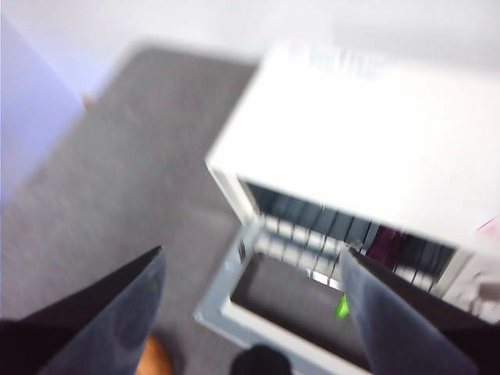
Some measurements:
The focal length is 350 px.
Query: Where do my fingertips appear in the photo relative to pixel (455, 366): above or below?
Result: The fingertips appear above pixel (455, 366) in the photo.
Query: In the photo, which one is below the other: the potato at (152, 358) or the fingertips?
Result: The potato at (152, 358) appears below the fingertips in the photo.
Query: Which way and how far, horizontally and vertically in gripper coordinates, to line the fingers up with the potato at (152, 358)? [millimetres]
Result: It's 138 millimetres left and 314 millimetres down.
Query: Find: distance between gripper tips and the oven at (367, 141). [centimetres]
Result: Roughly 28.2 centimetres.
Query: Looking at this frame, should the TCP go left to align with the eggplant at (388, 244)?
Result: No
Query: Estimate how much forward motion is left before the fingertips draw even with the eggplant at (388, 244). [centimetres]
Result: I'd say 24.2 centimetres.
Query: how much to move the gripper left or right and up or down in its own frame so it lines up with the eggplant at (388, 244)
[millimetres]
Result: Move 154 millimetres right and 139 millimetres down.
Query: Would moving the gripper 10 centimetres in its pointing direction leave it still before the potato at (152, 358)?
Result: Yes
